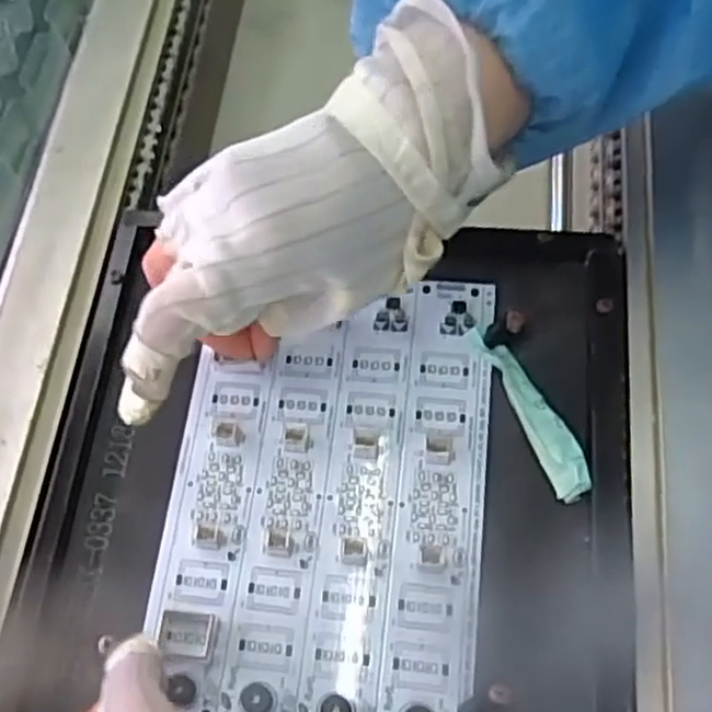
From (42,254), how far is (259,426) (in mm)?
136

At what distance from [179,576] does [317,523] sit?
6.1cm

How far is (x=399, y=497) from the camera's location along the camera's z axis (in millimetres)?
312

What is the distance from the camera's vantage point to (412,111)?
28.1 centimetres

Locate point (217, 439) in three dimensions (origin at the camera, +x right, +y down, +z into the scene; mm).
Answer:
(-62, 40, 326)

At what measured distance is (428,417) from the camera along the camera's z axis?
33.4cm

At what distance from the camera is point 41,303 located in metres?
0.36

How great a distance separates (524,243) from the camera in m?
0.37

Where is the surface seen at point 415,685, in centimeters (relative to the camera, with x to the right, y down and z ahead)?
(2.2, 12.6, 27.1)

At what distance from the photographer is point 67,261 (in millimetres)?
365

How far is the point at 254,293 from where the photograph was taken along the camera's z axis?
27.0 cm

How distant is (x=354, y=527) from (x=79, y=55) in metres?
0.30

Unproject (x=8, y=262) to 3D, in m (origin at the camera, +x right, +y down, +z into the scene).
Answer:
(-0.169, -0.040, 0.369)

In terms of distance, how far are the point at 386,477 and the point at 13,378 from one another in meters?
0.17

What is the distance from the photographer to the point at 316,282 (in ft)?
0.90

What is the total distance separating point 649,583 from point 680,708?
5.1 cm

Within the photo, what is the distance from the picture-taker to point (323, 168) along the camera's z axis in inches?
10.72
